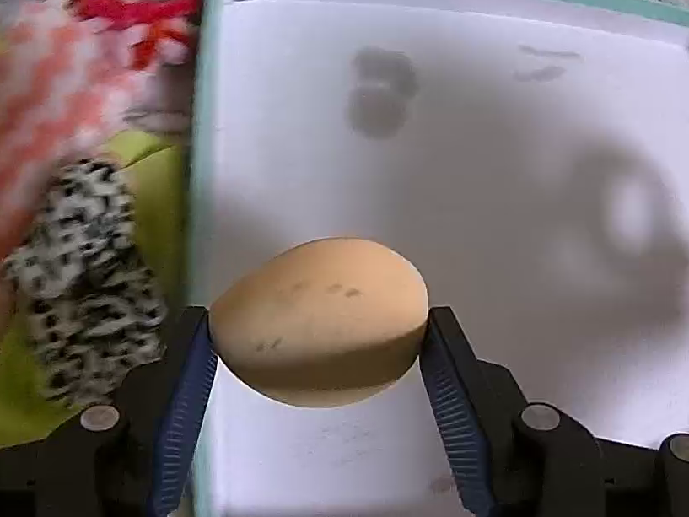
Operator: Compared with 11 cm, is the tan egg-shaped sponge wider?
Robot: no
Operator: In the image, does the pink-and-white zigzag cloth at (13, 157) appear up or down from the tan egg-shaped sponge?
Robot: up
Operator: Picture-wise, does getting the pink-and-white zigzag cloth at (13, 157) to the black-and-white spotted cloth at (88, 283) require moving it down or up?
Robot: down
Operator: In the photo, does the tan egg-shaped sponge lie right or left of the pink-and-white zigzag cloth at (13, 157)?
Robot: right
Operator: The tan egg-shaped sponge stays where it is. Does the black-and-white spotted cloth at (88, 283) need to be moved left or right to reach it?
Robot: right
